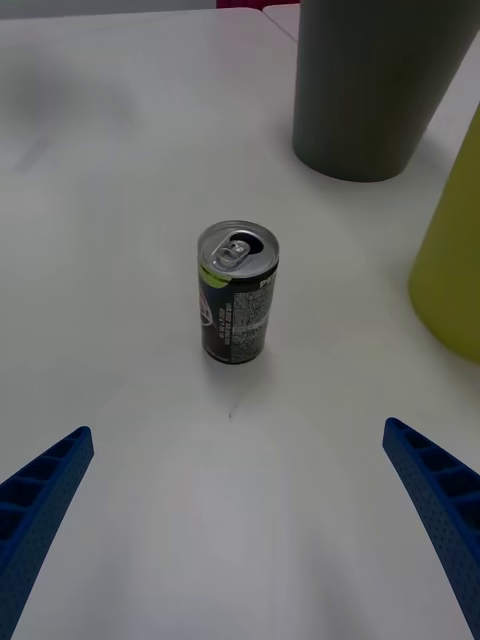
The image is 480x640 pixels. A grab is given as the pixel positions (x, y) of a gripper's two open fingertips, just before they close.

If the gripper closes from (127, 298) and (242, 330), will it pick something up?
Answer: No

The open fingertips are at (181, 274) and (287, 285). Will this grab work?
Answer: Yes

